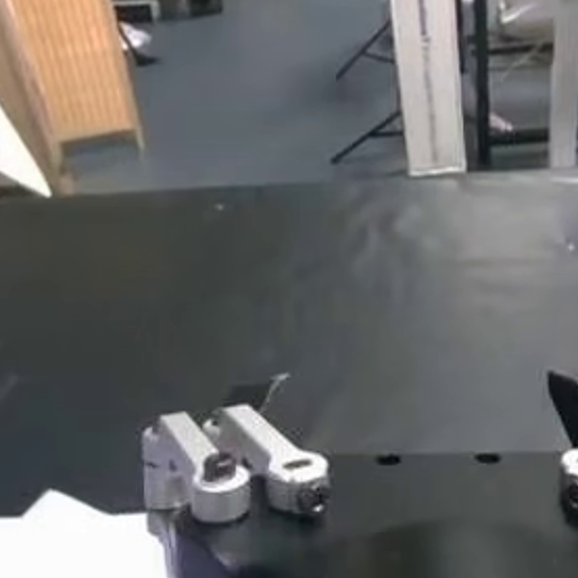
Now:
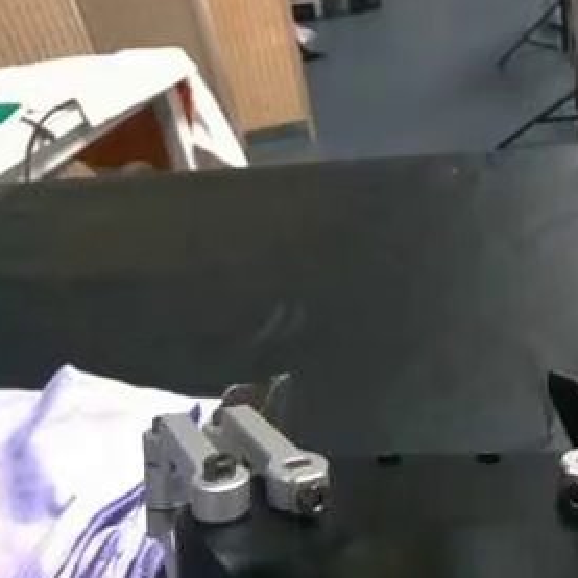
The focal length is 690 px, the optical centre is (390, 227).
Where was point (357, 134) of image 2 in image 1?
[189, 145]
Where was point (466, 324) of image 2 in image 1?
[193, 390]
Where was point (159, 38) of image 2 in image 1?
out of view
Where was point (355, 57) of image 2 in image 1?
[191, 63]
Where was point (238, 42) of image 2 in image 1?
[53, 44]
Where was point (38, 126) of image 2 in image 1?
out of view
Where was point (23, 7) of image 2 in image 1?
out of view
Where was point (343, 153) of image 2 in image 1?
[172, 165]
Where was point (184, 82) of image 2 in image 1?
out of view
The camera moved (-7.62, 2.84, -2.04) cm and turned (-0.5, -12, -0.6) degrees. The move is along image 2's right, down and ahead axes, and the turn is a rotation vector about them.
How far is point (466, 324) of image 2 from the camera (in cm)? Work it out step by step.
Same point in image 1: (193, 390)
Lens distortion: small
With the camera's turn undone = (193, 390) rotated by (0.5, 12, 0.6) degrees = (341, 377)
Disparity in x = 341 - 466 = -125 px
Pixels from centre = 341 - 390 = -49 px
Depth = (focal length * move right - pixels from centre * move ahead) / disparity = (690 * (-7.62) - (-49) * (-2.04)) / (-125) = (-5257.8 - 99.96) / (-125) = -5357.76 / (-125) = 42.9 cm
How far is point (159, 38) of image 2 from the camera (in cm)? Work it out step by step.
Same point in image 1: out of view, so can't triangulate
Estimated depth ~ 232.6 cm
